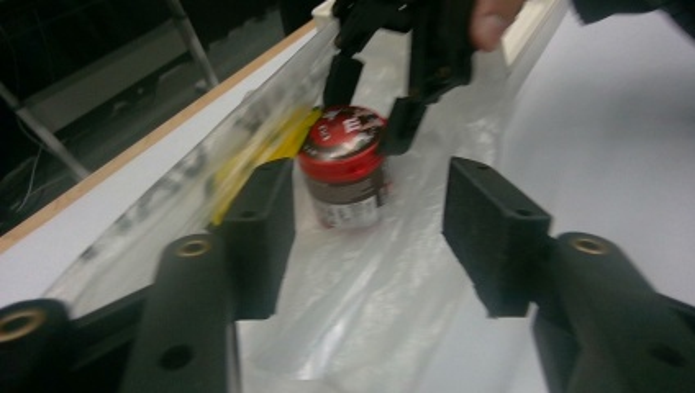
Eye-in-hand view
Work out how far the spot at 604,289 is from the jar at pixel 343,167.
A) 0.173 metres B) 0.739 metres C) 0.358 metres
Answer:
A
Which is closer: the spot at 163,22, the spot at 456,316?
A) the spot at 163,22 B) the spot at 456,316
Answer:
B
What is the distance between the camera and the spot at 507,295?
A) 0.057 metres B) 0.081 metres C) 0.115 metres
Answer:
B
How far is the spot at 582,169 from where the picture was taken?
A) 0.129 metres B) 0.613 metres C) 0.281 metres
Answer:
C
depth check: the spot at 490,234 beyond the jar at pixel 343,167?
A) No B) Yes
Answer:
A
Give the depth of the spot at 604,289 relative to the camera.
A) 0.089 metres B) 0.129 metres C) 0.062 metres
Answer:
C
From this vantage point, how far off is the spot at 299,356?
A) 0.929 metres B) 0.214 metres C) 1.935 metres D) 0.446 metres
Answer:
B
Find the distance between the spot at 299,356 and the spot at 507,295.
A) 0.084 metres B) 0.166 metres C) 0.233 metres D) 0.118 metres
Answer:
B
